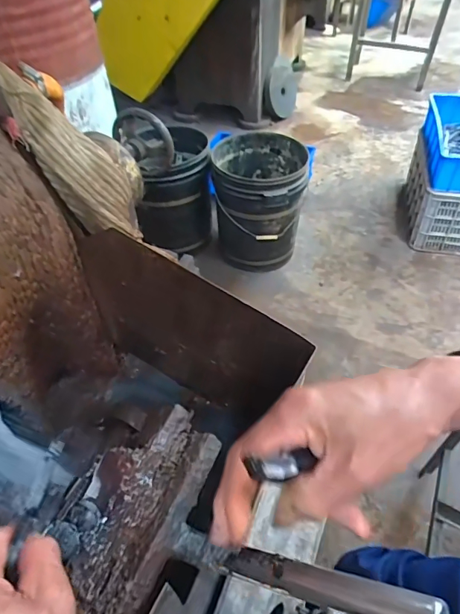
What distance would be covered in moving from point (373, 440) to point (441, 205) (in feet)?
5.553

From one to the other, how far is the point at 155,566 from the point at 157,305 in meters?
0.253

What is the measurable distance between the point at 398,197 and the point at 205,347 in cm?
200.6

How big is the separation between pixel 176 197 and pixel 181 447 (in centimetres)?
146.8

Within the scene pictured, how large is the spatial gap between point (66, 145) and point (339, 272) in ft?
4.793

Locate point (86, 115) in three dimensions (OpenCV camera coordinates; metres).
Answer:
(-0.541, -0.723, 1.654)

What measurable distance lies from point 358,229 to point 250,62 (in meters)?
1.309

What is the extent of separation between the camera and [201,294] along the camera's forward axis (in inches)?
17.24

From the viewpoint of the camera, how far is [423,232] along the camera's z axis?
5.927 feet

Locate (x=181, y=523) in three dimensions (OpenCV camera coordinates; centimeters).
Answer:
(-3.5, 15.7, 31.9)

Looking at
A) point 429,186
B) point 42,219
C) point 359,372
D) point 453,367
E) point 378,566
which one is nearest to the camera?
point 453,367

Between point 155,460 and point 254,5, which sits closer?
point 155,460

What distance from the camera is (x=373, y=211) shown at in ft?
7.041

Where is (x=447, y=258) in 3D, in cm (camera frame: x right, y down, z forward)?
(90.6, -20.0, 182.4)

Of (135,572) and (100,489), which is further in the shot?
(100,489)

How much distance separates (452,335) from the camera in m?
1.525

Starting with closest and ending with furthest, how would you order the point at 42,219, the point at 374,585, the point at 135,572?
the point at 374,585 → the point at 135,572 → the point at 42,219

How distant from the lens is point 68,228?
1.574 ft

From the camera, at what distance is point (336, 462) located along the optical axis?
0.241 m

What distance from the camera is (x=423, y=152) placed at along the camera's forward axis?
77.31 inches

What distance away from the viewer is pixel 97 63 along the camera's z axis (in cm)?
168.6

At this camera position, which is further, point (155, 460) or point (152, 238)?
point (152, 238)

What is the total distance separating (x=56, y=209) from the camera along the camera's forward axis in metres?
0.456
